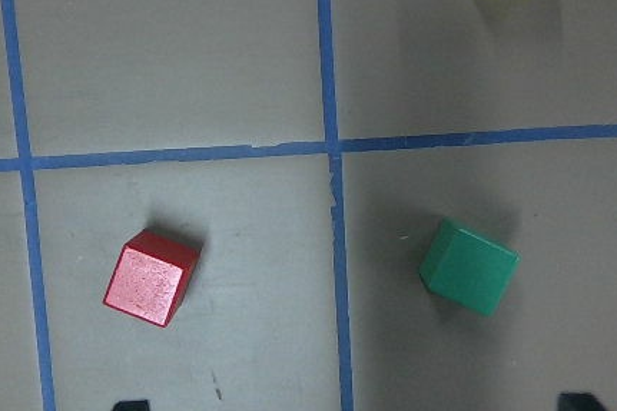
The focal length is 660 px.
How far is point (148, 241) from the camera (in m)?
0.495
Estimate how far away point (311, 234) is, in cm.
51.7
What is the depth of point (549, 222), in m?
0.512
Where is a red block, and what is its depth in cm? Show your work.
Position in the image: (155, 267)
Opposite edges: (136, 315), (166, 238)
Span in the image = sqrt((166 - 136)**2 + (315 - 238)**2) = 83 px
Physical span ~ 6.2 cm
Depth = focal length * physical span / span in the image = 660 * 6.2 / 83 = 49.3 cm
